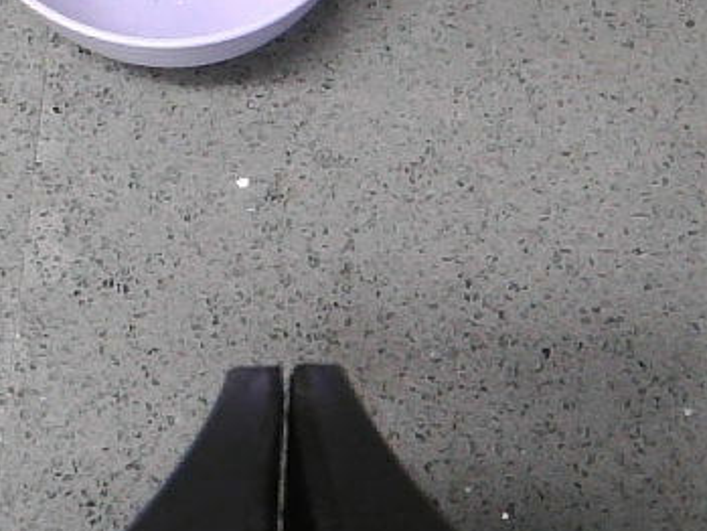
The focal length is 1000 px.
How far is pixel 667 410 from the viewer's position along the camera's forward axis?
1.111 feet

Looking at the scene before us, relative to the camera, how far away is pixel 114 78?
0.352 meters

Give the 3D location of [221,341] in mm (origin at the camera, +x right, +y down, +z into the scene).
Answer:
(-43, 25, 332)

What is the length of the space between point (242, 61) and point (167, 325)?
0.327 ft

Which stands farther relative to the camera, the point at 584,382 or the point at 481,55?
the point at 481,55

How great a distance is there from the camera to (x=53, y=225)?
0.336m

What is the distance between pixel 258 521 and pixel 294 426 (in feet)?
0.059

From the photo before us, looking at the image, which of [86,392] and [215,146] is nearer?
[86,392]

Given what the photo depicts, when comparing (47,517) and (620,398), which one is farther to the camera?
(620,398)

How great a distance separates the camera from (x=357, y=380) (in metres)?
0.332

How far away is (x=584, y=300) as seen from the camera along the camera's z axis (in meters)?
0.346

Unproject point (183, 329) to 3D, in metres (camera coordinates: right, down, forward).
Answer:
(-0.056, 0.021, 0.331)

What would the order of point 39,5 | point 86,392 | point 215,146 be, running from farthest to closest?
point 215,146
point 86,392
point 39,5

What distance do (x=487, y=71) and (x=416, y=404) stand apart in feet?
0.405

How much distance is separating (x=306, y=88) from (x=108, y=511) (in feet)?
0.518

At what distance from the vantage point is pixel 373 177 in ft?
1.152

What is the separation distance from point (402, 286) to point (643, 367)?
83mm

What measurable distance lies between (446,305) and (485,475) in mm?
56

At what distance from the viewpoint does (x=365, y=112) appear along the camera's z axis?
0.357 meters

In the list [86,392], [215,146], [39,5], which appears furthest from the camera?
[215,146]

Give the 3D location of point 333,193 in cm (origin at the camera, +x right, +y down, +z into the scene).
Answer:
(-0.7, -2.5, 34.8)

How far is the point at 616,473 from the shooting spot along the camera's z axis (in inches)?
13.07

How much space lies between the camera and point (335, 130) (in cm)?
35.4
